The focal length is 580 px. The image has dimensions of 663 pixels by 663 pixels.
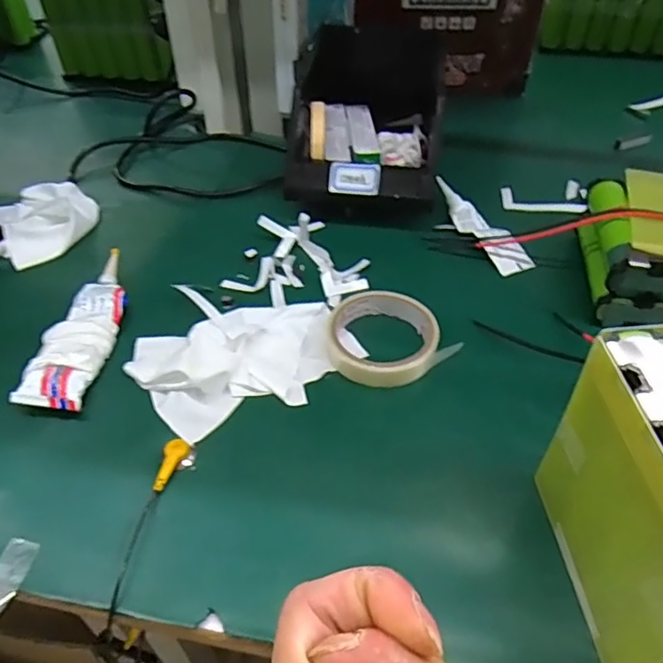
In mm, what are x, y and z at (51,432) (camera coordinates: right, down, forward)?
(-207, 75, 430)

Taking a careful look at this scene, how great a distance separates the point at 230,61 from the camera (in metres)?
0.680

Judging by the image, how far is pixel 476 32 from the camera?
0.760 m

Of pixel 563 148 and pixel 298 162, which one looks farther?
pixel 563 148

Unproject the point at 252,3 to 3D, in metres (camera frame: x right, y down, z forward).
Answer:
(-0.085, -0.352, 0.625)

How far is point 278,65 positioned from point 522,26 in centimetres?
33.1

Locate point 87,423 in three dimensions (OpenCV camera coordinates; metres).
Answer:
(-0.184, 0.069, 0.438)

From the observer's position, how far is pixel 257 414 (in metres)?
0.446

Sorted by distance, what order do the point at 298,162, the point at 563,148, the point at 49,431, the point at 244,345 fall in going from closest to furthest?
the point at 49,431
the point at 244,345
the point at 298,162
the point at 563,148

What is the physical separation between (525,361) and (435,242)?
0.580 ft

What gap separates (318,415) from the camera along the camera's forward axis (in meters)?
0.451

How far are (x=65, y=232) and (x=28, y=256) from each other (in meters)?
0.043

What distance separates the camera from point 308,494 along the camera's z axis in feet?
1.376

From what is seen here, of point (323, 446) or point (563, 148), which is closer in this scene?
point (323, 446)

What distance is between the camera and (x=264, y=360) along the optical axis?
0.475 m

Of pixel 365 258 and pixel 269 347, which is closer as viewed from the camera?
pixel 269 347

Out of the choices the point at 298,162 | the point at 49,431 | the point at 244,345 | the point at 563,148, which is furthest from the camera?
the point at 563,148

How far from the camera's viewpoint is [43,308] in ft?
1.751

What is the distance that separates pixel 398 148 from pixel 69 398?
1.421 ft

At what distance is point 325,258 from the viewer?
567mm

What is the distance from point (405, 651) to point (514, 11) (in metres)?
0.792

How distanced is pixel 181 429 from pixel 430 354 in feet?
0.661

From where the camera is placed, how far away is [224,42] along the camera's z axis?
0.664 meters
